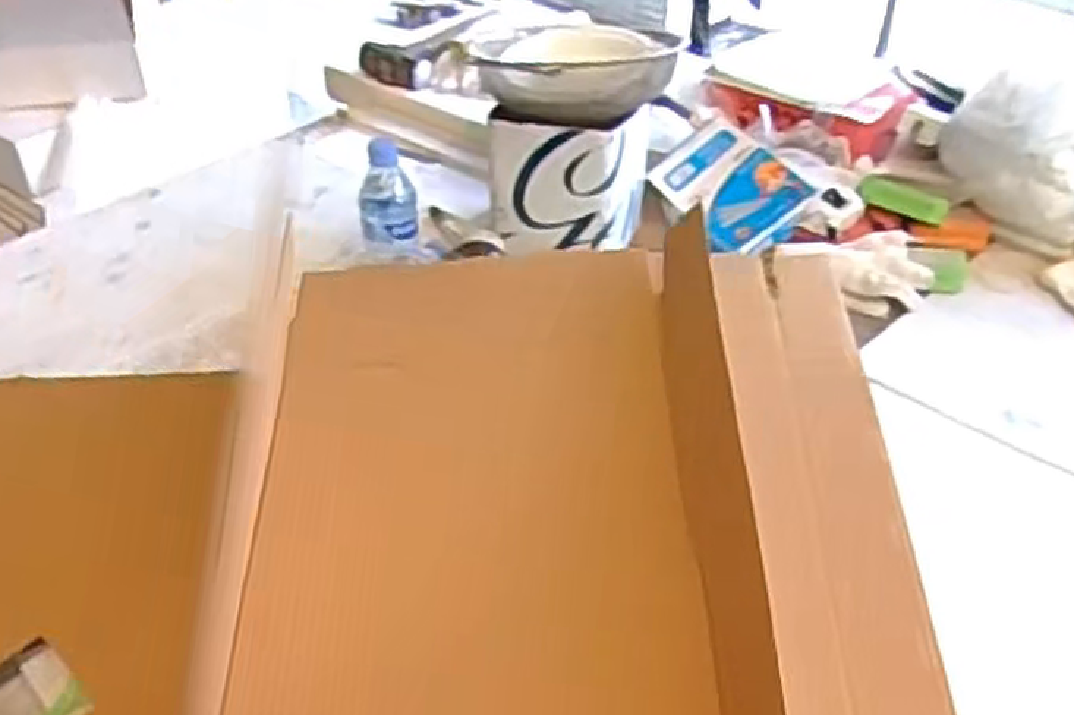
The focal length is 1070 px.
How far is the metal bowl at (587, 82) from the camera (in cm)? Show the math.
Opposite edges: (466, 59), (673, 75)
Physical size ~ 24.0 cm
Apparent size = sqrt((673 - 466)**2 + (75 - 59)**2) = 208 px
Depth = focal length * physical size / apparent size = 1070 * 24.0 / 208 = 123.5 cm
